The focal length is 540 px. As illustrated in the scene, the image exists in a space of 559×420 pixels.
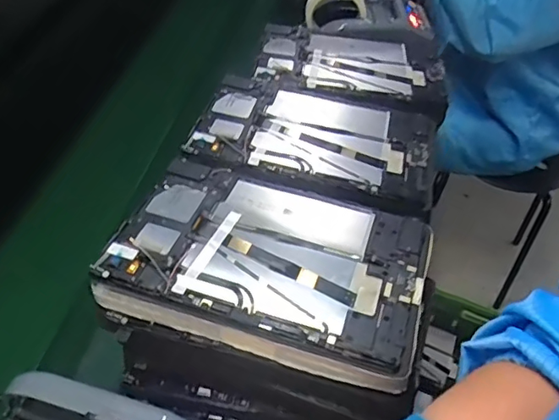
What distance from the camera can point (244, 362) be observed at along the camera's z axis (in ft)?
1.33

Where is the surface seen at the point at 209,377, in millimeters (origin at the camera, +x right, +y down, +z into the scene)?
(-57, 136, 444)

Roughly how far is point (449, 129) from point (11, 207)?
1075 mm

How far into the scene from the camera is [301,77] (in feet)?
2.14

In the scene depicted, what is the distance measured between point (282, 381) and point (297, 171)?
198 mm

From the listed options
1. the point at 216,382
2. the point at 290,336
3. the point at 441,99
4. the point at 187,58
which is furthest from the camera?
the point at 187,58

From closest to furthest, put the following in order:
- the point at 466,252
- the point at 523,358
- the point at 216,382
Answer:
the point at 523,358
the point at 216,382
the point at 466,252

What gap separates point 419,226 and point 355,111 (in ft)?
0.67

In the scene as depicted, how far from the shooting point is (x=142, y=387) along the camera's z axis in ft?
1.54

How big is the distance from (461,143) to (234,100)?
29.20 inches

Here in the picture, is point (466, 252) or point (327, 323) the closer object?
point (327, 323)

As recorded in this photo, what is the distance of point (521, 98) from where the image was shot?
1.08 m

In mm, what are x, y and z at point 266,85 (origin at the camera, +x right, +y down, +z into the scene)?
(-14, -142, 608)

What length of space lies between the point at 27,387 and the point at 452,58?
36.61 inches

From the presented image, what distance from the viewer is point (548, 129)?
1.13 metres

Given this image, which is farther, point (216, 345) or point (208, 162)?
point (208, 162)

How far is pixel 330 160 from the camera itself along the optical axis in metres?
0.53

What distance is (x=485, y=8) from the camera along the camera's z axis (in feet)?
3.00

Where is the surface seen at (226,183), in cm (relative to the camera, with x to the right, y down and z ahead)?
(-4.8, -2.4, 48.6)

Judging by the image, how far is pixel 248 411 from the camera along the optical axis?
0.46 m

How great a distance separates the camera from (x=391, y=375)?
1.195 ft

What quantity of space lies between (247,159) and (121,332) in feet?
0.65
